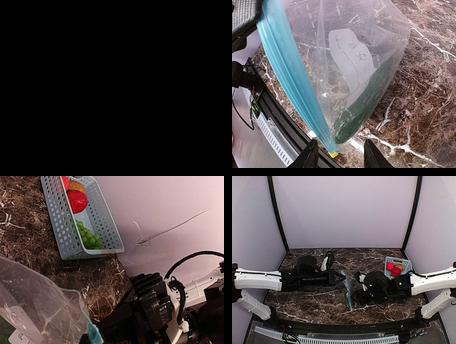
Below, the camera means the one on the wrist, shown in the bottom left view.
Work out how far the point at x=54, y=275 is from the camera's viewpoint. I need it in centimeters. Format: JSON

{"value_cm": 37.0}

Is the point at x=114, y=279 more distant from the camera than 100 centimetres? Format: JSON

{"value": false}

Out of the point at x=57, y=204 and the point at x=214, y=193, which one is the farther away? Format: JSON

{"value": "point at x=214, y=193"}

